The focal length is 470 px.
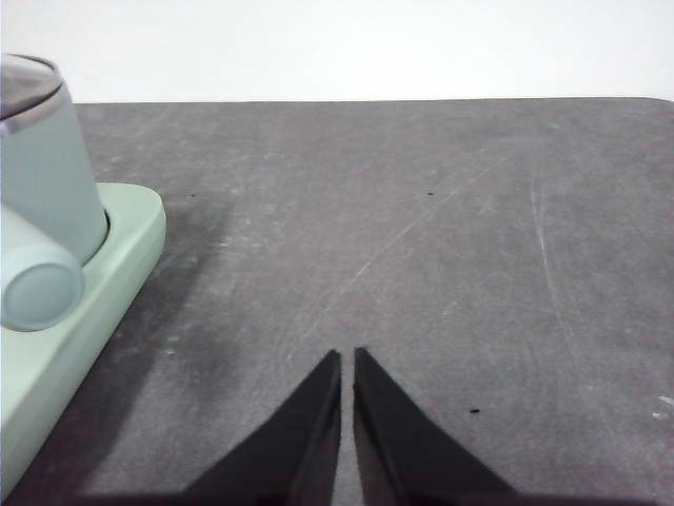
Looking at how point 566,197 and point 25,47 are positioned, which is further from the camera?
point 25,47

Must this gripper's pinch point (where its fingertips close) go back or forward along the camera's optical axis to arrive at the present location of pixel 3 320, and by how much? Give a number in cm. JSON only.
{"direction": "forward", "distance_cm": 3.2}

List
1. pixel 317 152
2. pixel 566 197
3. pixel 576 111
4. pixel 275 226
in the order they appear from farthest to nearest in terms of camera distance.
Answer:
pixel 576 111
pixel 317 152
pixel 566 197
pixel 275 226

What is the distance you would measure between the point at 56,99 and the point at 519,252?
316 mm

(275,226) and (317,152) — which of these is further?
(317,152)

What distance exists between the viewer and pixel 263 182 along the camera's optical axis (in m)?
0.47

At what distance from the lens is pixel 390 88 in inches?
26.33

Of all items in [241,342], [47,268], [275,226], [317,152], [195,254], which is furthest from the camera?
[317,152]

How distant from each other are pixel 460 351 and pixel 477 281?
7.1 centimetres

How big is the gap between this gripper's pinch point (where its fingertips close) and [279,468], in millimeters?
53

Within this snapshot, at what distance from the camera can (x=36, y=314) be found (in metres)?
0.16

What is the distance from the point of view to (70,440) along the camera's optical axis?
0.781ft

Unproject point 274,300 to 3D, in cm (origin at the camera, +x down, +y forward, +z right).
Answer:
(3.4, 32.4, -4.9)

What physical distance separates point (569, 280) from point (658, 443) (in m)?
0.13

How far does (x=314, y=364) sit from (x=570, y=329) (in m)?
0.16

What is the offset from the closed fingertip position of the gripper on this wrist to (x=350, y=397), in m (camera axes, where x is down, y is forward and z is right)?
(0.050, 0.134, 0.002)

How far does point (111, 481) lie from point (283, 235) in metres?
0.22

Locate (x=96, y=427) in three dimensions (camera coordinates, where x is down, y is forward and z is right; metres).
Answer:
(0.090, 0.244, -0.127)

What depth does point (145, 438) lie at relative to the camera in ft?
0.79

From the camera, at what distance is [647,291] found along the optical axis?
0.33 m

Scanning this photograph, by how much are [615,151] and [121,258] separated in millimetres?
501

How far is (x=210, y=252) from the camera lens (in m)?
0.37

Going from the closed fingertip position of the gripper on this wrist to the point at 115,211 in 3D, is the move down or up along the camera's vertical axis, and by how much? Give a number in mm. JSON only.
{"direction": "up", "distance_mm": 56}

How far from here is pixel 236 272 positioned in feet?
1.15

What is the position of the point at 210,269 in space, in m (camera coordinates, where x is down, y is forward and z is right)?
(0.013, 0.355, -0.101)

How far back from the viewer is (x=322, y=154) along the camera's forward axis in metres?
0.53

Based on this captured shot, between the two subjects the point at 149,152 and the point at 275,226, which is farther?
the point at 149,152
